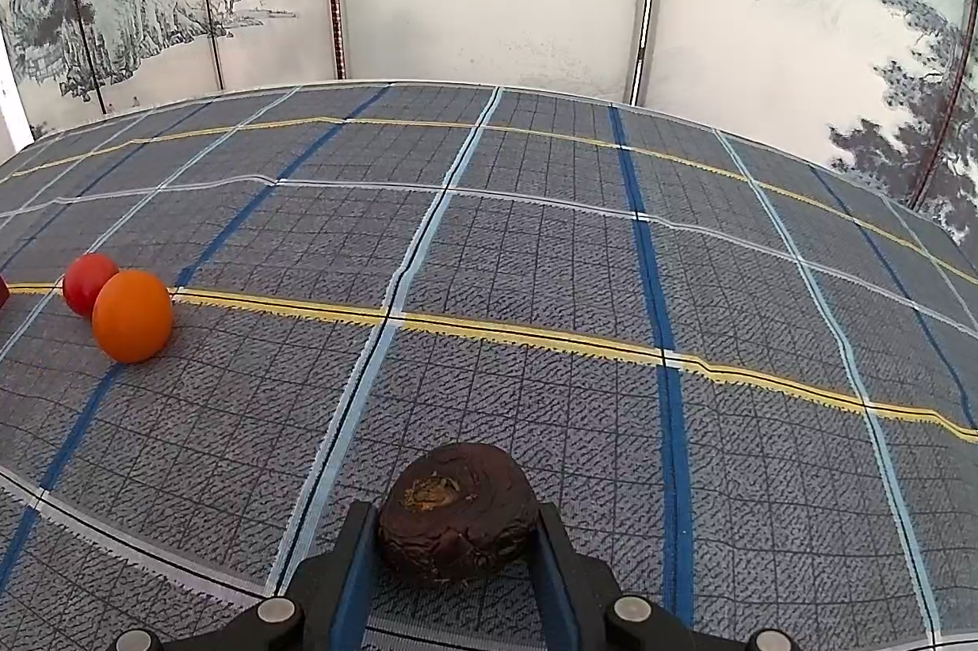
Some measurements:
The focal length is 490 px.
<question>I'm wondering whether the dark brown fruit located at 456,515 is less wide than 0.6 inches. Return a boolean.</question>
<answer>false</answer>
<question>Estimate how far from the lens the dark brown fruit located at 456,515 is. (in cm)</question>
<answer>I'd say 10.5 centimetres.</answer>
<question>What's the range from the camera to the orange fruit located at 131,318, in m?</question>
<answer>The orange fruit located at 131,318 sits about 0.153 metres away.</answer>
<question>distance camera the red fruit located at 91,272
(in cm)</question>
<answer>17.4 centimetres from the camera.</answer>
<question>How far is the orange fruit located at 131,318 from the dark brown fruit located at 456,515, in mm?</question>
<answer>That's roughly 141 millimetres.</answer>
